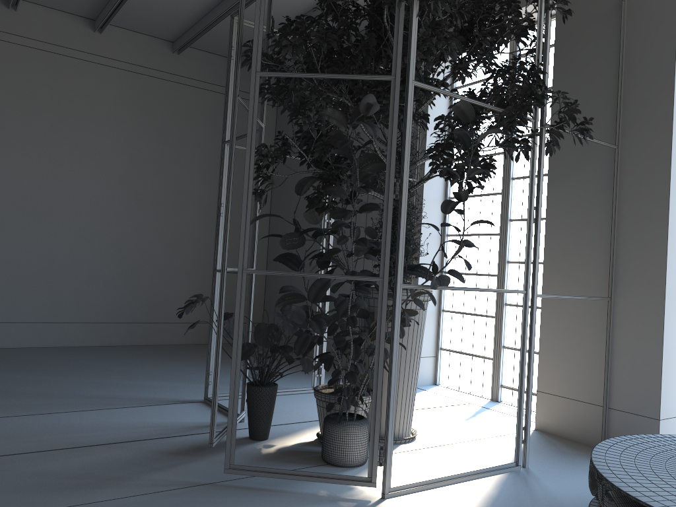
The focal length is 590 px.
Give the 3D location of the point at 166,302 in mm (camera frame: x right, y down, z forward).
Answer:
(-2456, 702, 8360)

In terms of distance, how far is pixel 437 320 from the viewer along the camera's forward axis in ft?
21.5

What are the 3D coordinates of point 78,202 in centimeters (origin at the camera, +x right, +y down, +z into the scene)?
(-340, -67, 768)

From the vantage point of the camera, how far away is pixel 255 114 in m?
3.24

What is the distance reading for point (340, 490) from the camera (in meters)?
3.20

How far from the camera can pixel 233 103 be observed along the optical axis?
367 centimetres

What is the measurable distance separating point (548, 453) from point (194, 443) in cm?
246

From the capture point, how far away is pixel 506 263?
5845mm

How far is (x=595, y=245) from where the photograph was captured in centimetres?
449

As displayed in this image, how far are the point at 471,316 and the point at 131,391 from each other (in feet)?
11.3

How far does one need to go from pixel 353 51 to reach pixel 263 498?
3.00 m

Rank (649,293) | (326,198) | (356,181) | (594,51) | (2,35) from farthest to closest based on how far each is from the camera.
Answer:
(2,35), (594,51), (649,293), (326,198), (356,181)

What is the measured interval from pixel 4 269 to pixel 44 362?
1.57 meters

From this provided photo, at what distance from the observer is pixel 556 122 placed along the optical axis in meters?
3.98

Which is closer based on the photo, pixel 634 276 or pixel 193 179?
pixel 634 276

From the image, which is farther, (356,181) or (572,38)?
(572,38)

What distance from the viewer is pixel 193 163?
8575mm

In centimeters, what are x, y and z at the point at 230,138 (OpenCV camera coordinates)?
(-67, -72, 366)

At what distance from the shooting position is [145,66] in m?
8.16

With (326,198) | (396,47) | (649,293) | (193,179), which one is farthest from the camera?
(193,179)

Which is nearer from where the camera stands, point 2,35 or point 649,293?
point 649,293

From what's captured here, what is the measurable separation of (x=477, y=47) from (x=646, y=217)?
5.65 ft

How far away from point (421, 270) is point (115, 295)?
5448 millimetres
